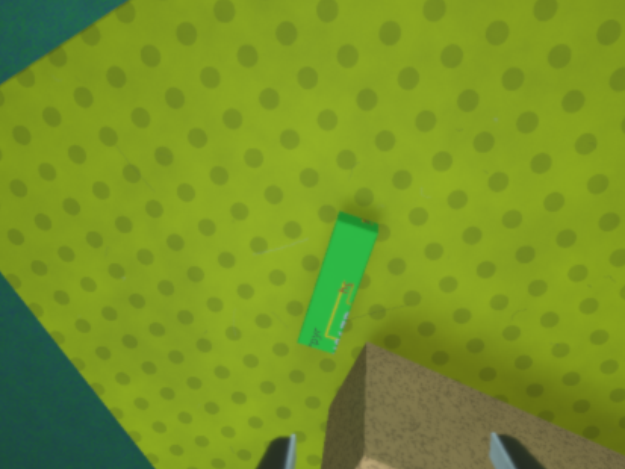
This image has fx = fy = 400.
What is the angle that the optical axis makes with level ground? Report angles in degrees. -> 70°
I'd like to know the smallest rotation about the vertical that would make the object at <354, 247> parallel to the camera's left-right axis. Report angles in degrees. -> 74°
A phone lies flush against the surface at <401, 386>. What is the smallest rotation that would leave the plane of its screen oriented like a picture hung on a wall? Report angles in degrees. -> 0°
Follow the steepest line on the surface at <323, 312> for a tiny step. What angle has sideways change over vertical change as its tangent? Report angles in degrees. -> 90°
